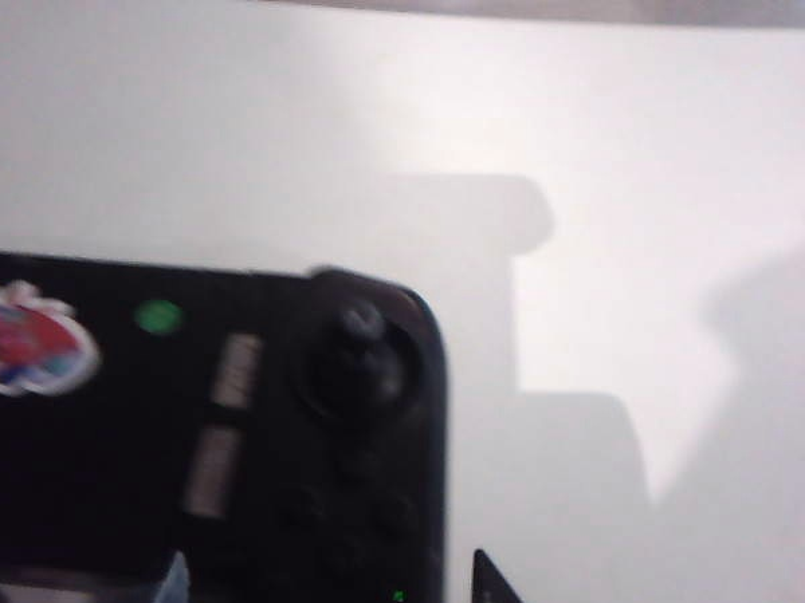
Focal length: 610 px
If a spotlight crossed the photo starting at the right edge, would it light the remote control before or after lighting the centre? after
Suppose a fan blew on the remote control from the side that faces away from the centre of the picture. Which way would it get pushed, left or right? right
